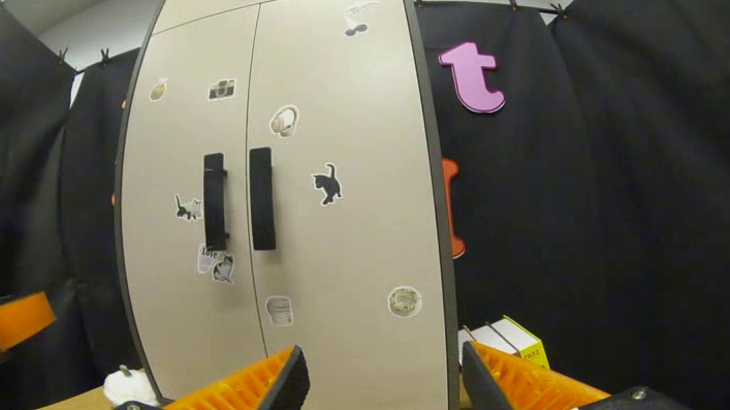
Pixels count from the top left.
- How far away from the viewer does point (498, 44) sit?
- ~952 mm
- Point (126, 121) — depth?
- ~468 mm
- Would you say point (550, 288) is behind point (477, 20), depth-wise, from the camera's view? Reply YES or NO.
- NO
- Who's farther from the camera here, point (578, 28) or point (647, 304)?
- point (578, 28)
- What's the camera depth reading for point (508, 30)?
- ~962 mm
- I'd like to know the distance between point (126, 121) and point (647, 304).
- ~1318 mm
- Tell me how far it is between point (508, 30) and point (550, 288).
- ~1010 mm
